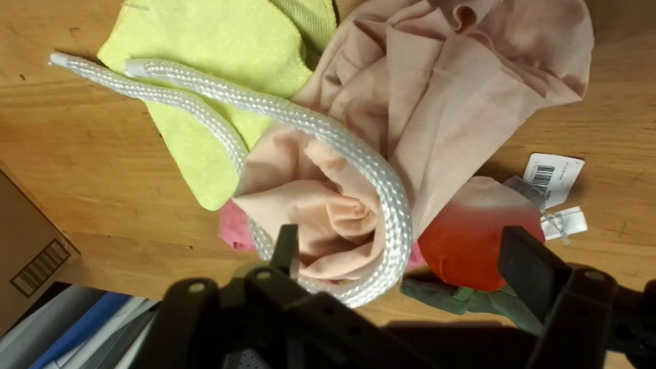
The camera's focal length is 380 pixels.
- Measure how far the plush toy seen at (476,231) and the spot at pixel (103,86) are from each other. Give it in centimeters.
- approx. 33 centimeters
- For this image, is the camera closer to the plush toy seen at (476,231) or not, when compared with the spot at pixel (394,309)? Write 1 for yes and 0 for no.
- 1
- Where along the depth axis is the spot at pixel (564,159), counting from the camera? Give it in centimeters.
- approx. 26 centimeters
- i need the depth for the spot at pixel (20,349)
Give it in centimeters.
- approx. 114 centimeters
- checking depth order, the spot at pixel (526,54) or the spot at pixel (397,318) nearer the camera?
- the spot at pixel (526,54)
- Give me the depth of the spot at pixel (88,208). Give it in centimeters.
- approx. 49 centimeters
